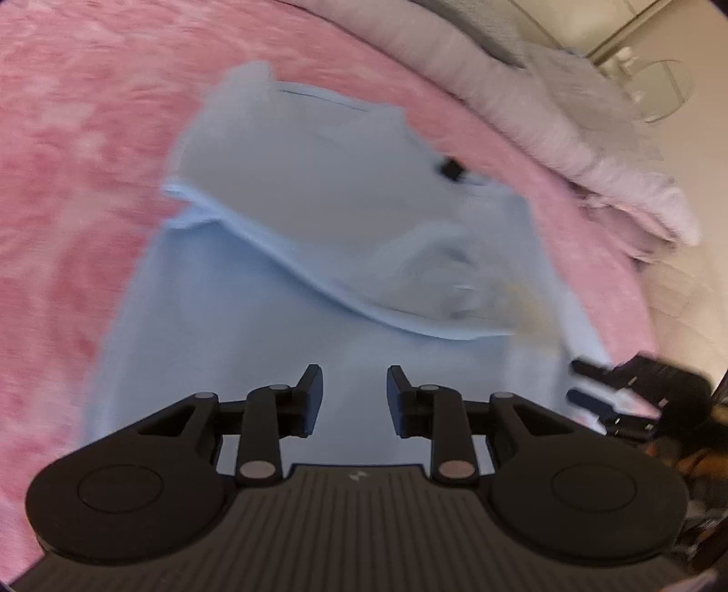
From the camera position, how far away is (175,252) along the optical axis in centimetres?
19.8

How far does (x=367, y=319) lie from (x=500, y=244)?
0.767 feet

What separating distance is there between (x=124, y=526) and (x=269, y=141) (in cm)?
29.5

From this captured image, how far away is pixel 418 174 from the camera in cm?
36.2

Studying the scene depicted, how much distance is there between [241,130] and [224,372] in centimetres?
20.4

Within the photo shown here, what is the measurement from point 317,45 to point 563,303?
50.6 centimetres

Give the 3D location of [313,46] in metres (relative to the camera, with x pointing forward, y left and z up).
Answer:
(0.364, 0.066, 0.339)

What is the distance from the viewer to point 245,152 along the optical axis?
25.5 centimetres

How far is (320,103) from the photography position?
0.325 meters

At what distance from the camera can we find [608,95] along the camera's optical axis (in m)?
0.659

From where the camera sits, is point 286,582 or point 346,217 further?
point 346,217

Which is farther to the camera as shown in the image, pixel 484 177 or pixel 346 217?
pixel 484 177

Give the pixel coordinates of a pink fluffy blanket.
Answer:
(77, 150)

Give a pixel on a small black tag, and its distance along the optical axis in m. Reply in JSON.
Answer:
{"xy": [451, 169], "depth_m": 0.388}

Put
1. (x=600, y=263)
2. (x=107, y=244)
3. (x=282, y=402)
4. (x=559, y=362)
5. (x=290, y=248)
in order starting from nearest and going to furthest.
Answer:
1. (x=282, y=402)
2. (x=107, y=244)
3. (x=290, y=248)
4. (x=559, y=362)
5. (x=600, y=263)

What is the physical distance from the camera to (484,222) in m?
0.397

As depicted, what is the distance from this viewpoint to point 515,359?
0.331 meters

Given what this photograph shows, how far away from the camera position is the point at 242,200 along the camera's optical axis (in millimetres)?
238

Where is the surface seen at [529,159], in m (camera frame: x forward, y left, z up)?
(0.591, -0.336, 0.282)

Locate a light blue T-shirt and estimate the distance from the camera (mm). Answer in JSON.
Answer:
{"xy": [283, 318], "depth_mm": 222}

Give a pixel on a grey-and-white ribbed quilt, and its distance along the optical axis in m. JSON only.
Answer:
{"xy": [523, 113], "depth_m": 0.507}
